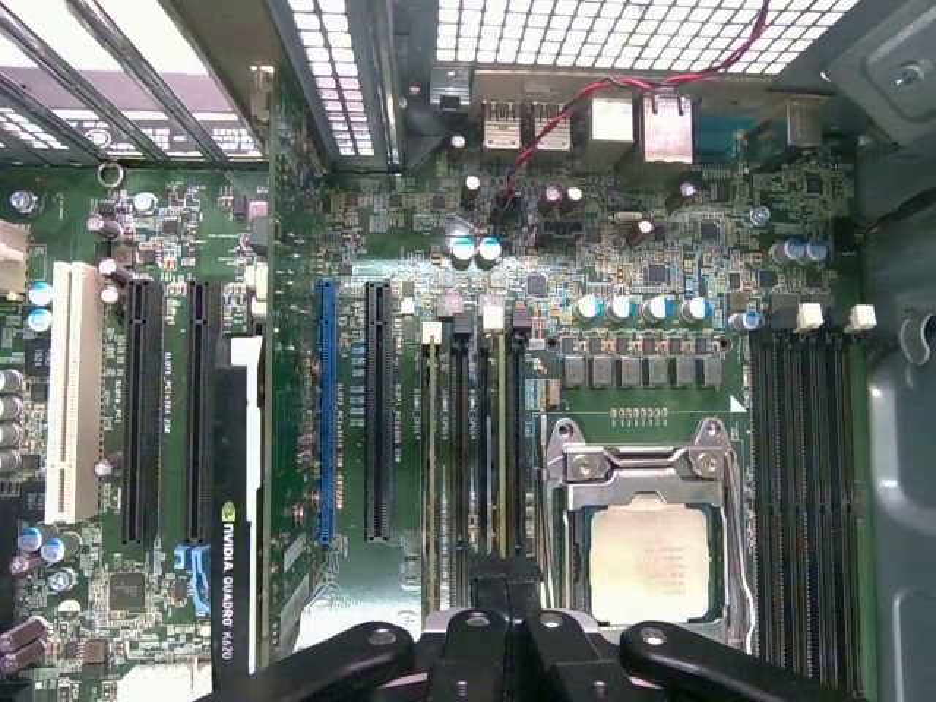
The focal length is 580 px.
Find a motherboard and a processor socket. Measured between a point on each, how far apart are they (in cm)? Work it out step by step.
Motherboard: at (411, 220), depth ≈ 21.3 cm
Processor socket: at (644, 543), depth ≈ 20.5 cm
Difference across the image ≈ 14.3 cm
Depth difference = 21.3 − 20.5 = 0.8 cm
Total distance = √(difference across the image² + depth difference²) = √(14.3² + 0.8²) = 14.3 cm
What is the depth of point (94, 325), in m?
0.196
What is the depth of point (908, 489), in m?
0.209
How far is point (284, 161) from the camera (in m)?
0.147
